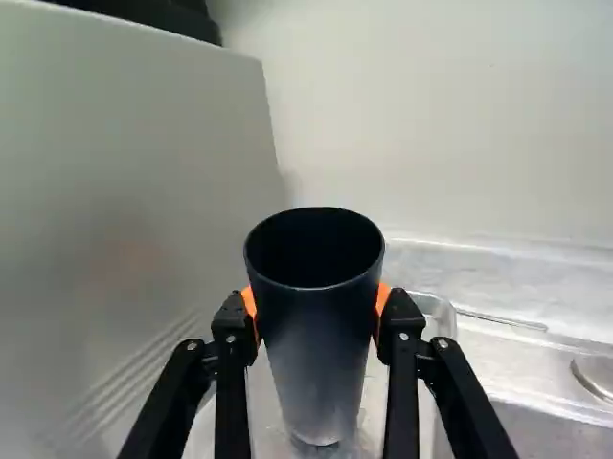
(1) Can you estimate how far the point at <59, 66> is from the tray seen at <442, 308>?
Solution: The distance of the tray seen at <442, 308> from the point at <59, 66> is about 15.6 inches.
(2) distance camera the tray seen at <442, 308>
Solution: Seen from the camera, the tray seen at <442, 308> lies at a depth of 11.5 inches.
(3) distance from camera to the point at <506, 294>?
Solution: The distance from the camera to the point at <506, 294> is 11.6 inches.
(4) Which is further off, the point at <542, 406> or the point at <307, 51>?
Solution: Of the point at <542, 406> and the point at <307, 51>, the more remote from the camera is the point at <307, 51>.
